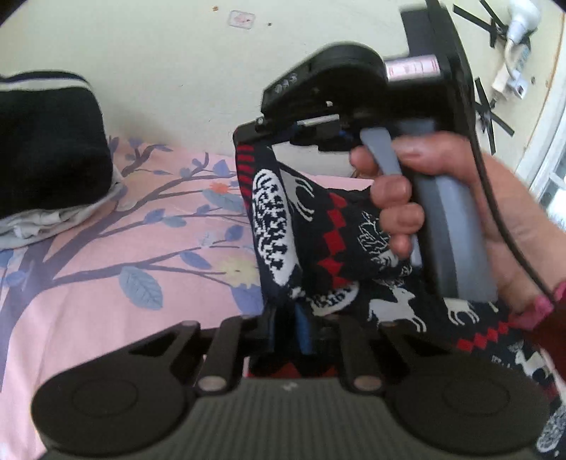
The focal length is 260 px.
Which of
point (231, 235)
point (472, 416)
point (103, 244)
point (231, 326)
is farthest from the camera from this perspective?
point (231, 235)

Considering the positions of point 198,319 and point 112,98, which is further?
point 112,98

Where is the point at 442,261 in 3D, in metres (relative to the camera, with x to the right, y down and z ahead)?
(0.075, 0.009, 0.115)

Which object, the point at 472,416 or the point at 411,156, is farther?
the point at 411,156

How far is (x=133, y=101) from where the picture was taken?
302mm

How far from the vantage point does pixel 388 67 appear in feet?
0.310

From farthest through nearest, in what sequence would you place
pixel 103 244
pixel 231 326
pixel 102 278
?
pixel 103 244, pixel 102 278, pixel 231 326

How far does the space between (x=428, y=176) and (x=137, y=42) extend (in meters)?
0.400

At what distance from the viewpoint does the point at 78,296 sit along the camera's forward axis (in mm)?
140

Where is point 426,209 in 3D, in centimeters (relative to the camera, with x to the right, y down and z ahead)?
(6.7, -1.7, 11.7)

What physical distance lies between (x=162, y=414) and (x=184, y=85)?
39.4cm

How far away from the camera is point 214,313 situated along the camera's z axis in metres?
0.174

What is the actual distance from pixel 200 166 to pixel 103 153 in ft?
0.583

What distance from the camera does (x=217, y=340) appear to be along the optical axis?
0.082 m

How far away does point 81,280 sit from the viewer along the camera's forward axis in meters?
0.150

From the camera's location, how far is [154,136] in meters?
0.346

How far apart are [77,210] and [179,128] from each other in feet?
0.730

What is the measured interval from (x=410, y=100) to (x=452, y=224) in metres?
0.063

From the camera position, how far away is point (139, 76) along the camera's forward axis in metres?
0.280

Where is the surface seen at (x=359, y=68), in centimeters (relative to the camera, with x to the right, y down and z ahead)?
(2.9, -7.4, 9.1)

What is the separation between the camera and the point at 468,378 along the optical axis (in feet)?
0.172

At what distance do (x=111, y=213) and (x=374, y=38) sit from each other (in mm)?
429

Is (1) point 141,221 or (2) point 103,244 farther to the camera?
(1) point 141,221
